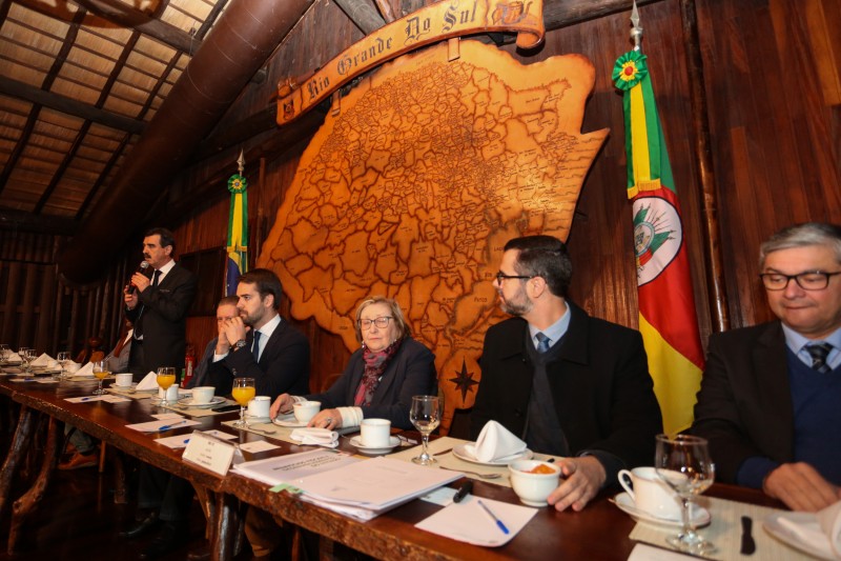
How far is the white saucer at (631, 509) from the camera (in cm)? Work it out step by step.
Edge pixels: (613, 502), (711, 517)
Physical span: about 17.3 cm
Apparent span = sqrt((711 - 613)^2 + (517 - 502)^2) = 99 px
Focal length: about 450 px
Distance from the camera = focal length * physical span / apparent span = 450 * 17.3 / 99 = 78.6 cm
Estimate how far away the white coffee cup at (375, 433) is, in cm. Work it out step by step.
Edge pixels: (360, 433), (390, 433)
Physical span: about 8.2 cm
Apparent span = 390 - 360 = 30 px
Distance from the camera = focal length * physical span / apparent span = 450 * 8.2 / 30 = 123.0 cm
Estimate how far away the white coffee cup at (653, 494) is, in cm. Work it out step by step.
Edge pixels: (633, 468), (677, 521)
Physical span: about 12.2 cm
Apparent span = sqrt((677 - 633)^2 + (521 - 468)^2) = 69 px
Distance from the camera = focal length * physical span / apparent span = 450 * 12.2 / 69 = 79.6 cm
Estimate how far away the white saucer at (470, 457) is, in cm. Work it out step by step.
Edge pixels: (452, 449), (530, 457)
Physical span: about 20.4 cm
Apparent span = sqrt((530 - 452)^2 + (457 - 449)^2) = 78 px
Distance from the camera = focal length * physical span / apparent span = 450 * 20.4 / 78 = 117.7 cm
